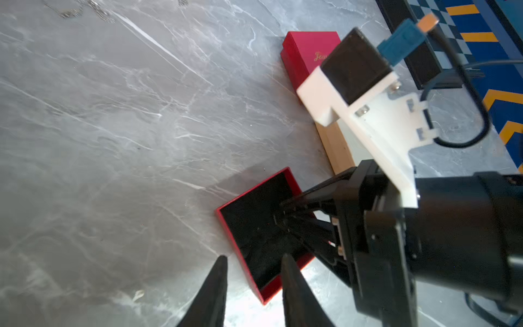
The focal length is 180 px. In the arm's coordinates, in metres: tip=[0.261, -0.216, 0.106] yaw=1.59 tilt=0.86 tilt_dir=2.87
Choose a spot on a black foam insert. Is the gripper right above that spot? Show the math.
Black foam insert: pixel (264, 242)
Spot straight below the gripper: (225, 248)
Gap right in the image ≈ 0.033 m
Gap up in the image ≈ 0.005 m
Image right, in the arm's axes = (cos(yaw), sin(yaw)) = (cos(1.59), sin(1.59)) = (-0.019, 1.000)
Image up, in the arm's axes = (-sin(yaw), cos(yaw)) = (-1.000, -0.019)
Move = gap right · image right + gap up · image up = 0.033 · (-0.019, 1.000) + 0.005 · (-1.000, -0.019) = (-0.006, 0.033) m
New position = tip + move = (0.261, -0.216) + (-0.006, 0.033) = (0.255, -0.183) m
Length of the move = √((-0.006)² + 0.033²) = 0.034 m
Lined up (within 0.02 m)? 0.034 ≥ 0.02, so no
